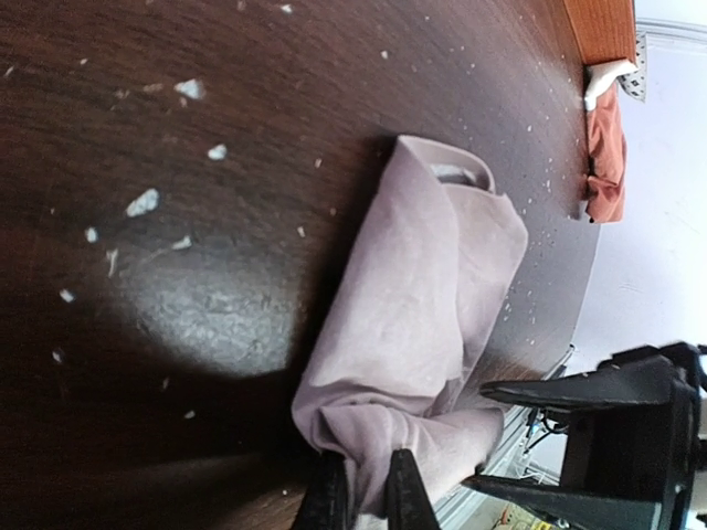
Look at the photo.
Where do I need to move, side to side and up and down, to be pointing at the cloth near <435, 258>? Right 1 inch, up 2 inches.
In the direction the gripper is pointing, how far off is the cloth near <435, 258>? 1 inch.
